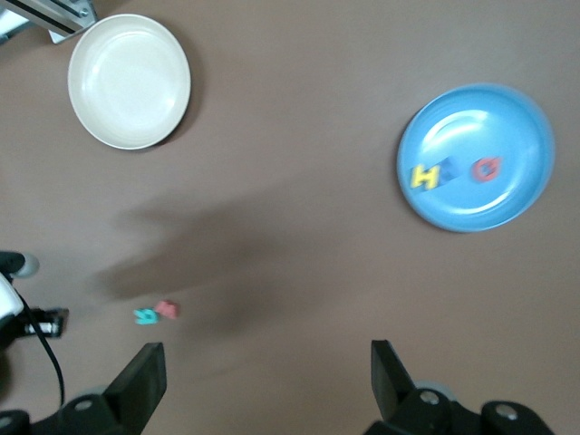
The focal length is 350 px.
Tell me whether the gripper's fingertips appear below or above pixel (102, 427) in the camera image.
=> In the camera image, the gripper's fingertips are above pixel (102, 427).
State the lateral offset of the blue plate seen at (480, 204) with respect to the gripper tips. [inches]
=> Roughly 11.2 inches right for the blue plate seen at (480, 204).
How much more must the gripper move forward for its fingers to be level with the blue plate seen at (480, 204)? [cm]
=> It's 33.9 centimeters.
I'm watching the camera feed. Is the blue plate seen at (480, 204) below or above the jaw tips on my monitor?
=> In the frame, the blue plate seen at (480, 204) is above the jaw tips.
